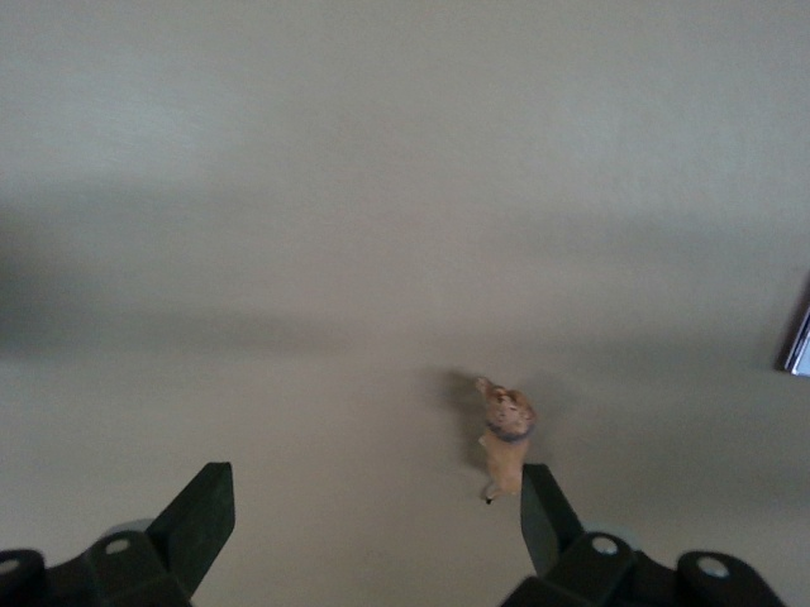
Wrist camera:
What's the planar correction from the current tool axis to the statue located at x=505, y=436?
7.4 centimeters right, 3.6 centimeters down

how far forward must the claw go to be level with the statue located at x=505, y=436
15.6 centimeters

